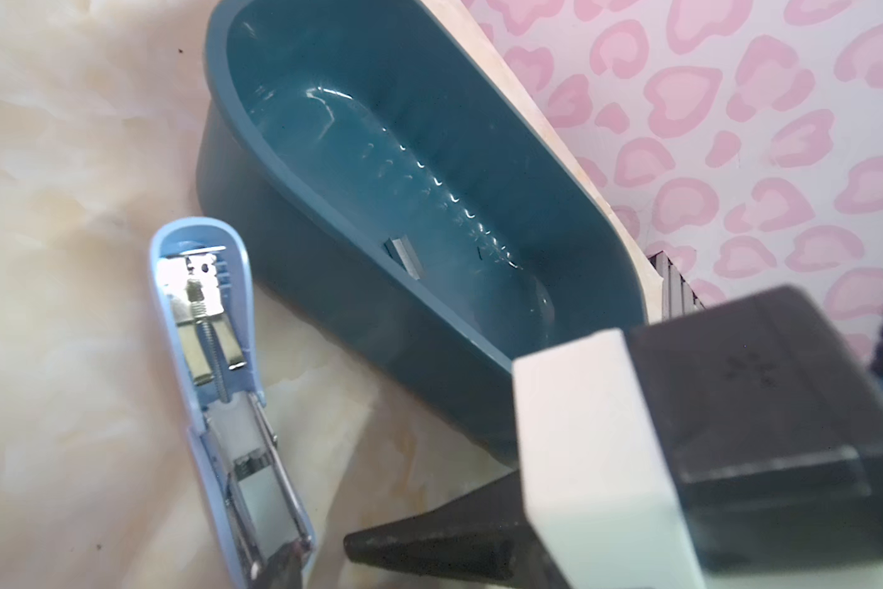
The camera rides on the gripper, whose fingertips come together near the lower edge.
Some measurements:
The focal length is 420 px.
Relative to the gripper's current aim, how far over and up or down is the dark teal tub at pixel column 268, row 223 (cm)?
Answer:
left by 4.6 centimeters; up by 5.3 centimeters
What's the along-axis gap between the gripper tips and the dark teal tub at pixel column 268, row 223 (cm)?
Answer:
~7.7 centimeters
